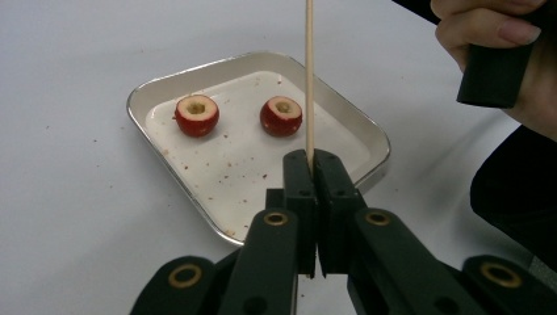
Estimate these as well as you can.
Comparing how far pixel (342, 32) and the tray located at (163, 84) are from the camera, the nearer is the tray located at (163, 84).
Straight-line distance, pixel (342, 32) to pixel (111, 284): 0.358 m.
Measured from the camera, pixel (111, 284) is 0.136 m away.
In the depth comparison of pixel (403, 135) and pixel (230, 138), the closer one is pixel (230, 138).
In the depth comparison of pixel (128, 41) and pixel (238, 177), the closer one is pixel (238, 177).
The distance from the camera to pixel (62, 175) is 0.167 m.
